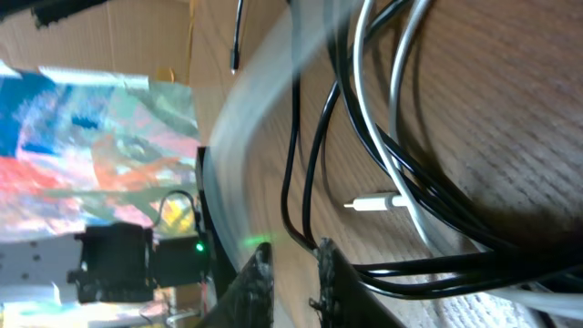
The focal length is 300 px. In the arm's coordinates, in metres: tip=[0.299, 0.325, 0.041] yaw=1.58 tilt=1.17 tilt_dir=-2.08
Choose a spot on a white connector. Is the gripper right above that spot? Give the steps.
White connector: at (377, 201)
Going straight down, the gripper lands at: (404, 253)
Error right in the image ≈ -0.014 m
Error up in the image ≈ 0.019 m
Image right, in the arm's axes = (cos(yaw), sin(yaw)) = (cos(1.58), sin(1.58)) = (-0.009, 1.000)
Image up, in the arm's axes = (-sin(yaw), cos(yaw)) = (-1.000, -0.009)
Move = error right × image right + error up × image up = -0.014 × (-0.009, 1.000) + 0.019 × (-1.000, -0.009) = (-0.019, -0.014) m
New position = tip + move = (0.299, 0.325) + (-0.019, -0.014) = (0.280, 0.311) m
Distance to move = √((-0.019)² + (-0.014)²) = 0.024 m
Lined up (within 0.02 m)? 0.024 ≥ 0.02, so no
